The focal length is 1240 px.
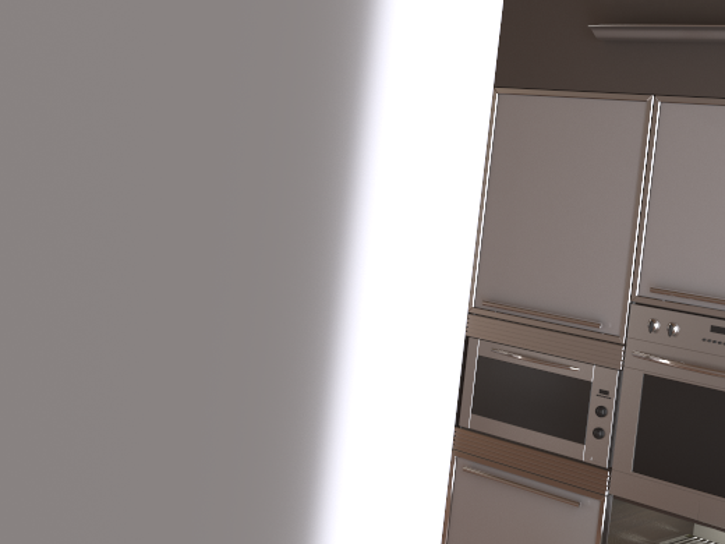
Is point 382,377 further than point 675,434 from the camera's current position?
No

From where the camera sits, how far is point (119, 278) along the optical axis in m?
0.60

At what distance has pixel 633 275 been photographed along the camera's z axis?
380 centimetres

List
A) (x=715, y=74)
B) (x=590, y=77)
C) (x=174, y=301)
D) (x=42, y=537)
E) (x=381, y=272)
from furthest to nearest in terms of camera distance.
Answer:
1. (x=590, y=77)
2. (x=715, y=74)
3. (x=381, y=272)
4. (x=174, y=301)
5. (x=42, y=537)

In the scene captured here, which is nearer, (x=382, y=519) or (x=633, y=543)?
(x=382, y=519)

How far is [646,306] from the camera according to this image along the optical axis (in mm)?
3770

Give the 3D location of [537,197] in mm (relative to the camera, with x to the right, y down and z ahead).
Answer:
(568, -244, 4035)

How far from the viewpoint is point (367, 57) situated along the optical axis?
2.33 ft

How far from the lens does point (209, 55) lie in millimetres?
622

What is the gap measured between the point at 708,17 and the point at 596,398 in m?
1.20

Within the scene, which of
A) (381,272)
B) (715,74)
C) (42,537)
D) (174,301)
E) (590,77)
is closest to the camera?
(42,537)

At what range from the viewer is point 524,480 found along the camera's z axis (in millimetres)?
4064

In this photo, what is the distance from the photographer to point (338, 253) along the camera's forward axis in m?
0.72

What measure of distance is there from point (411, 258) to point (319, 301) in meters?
0.09

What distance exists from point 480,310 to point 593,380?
0.48m

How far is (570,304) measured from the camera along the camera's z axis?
3.95 m

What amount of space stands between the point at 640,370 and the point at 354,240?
3.18 meters

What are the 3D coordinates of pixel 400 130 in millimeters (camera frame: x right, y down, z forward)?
(23, -85, 742)

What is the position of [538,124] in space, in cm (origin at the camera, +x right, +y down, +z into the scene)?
(58, -48, 403)

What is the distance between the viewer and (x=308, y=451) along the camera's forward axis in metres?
0.72

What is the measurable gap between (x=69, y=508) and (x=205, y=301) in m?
0.12

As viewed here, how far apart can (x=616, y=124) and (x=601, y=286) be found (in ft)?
1.65

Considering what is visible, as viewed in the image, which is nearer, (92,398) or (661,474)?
(92,398)
